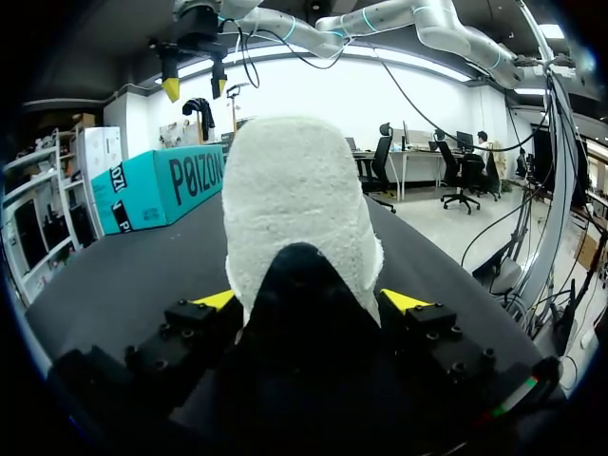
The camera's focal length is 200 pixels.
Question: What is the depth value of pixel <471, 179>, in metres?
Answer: I'd say 1.898 m.

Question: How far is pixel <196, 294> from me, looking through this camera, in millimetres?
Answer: Roughly 150 mm.

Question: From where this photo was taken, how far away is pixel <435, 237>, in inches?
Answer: 65.9 in, roughly.

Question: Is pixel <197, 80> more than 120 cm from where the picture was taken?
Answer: yes

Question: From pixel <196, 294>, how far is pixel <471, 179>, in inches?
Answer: 113.3 in or so.

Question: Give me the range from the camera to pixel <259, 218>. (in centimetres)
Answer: The camera is 6.7 cm from pixel <259, 218>.

